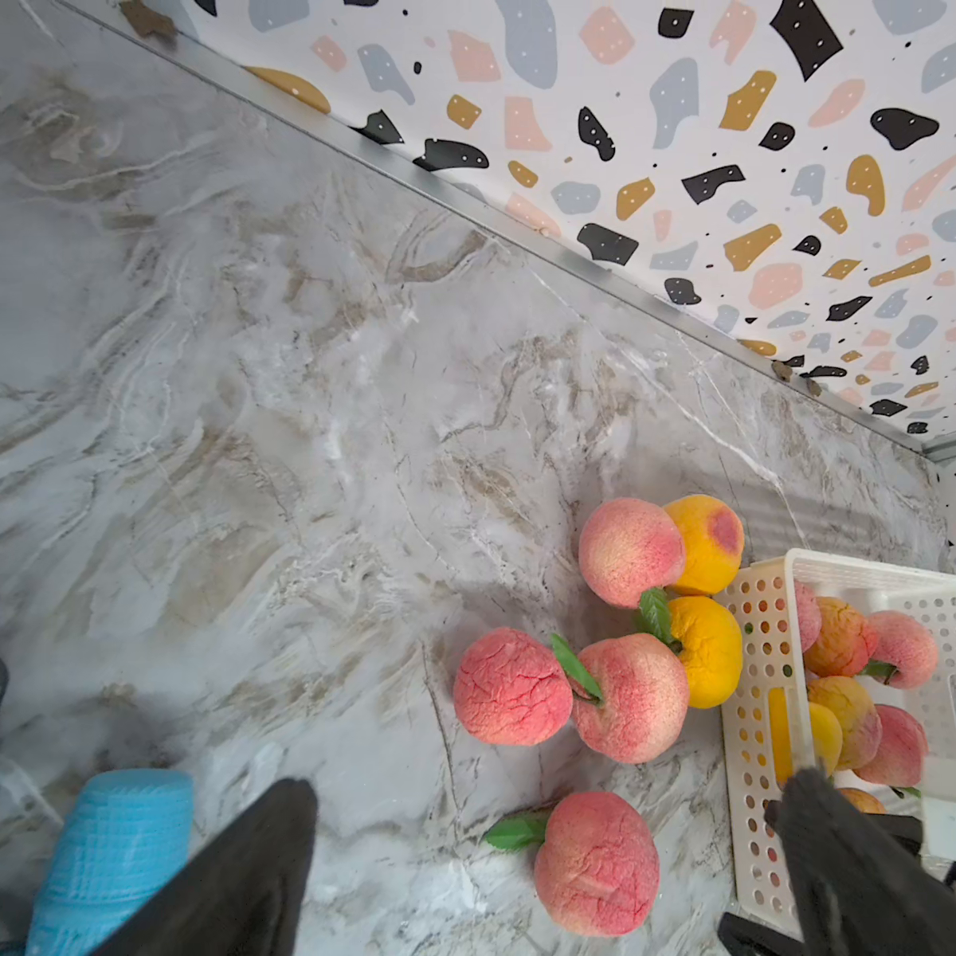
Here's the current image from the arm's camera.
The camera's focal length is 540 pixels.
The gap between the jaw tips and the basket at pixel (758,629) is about 35 centimetres.
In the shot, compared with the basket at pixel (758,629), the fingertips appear lower.
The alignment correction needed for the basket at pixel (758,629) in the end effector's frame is 16 centimetres to the right and 18 centimetres down.
